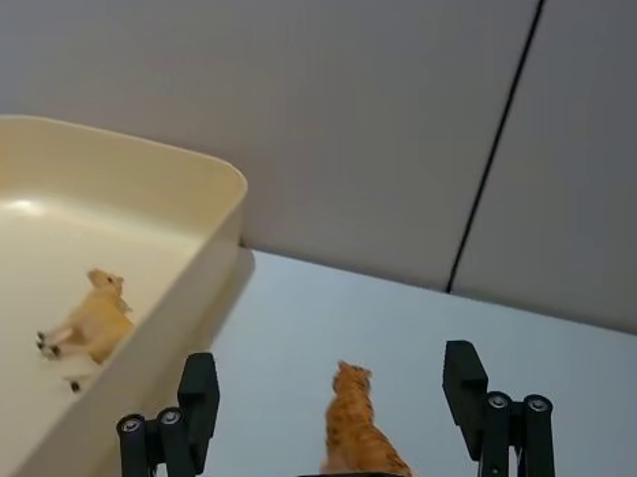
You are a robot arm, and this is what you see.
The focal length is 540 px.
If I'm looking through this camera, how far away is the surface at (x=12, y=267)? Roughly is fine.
42 centimetres
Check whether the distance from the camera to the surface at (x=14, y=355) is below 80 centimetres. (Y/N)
Y
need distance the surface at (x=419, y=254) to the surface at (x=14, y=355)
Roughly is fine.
30 centimetres
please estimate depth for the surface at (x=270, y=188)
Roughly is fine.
44 centimetres
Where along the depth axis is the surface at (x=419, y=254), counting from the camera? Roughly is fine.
44 centimetres
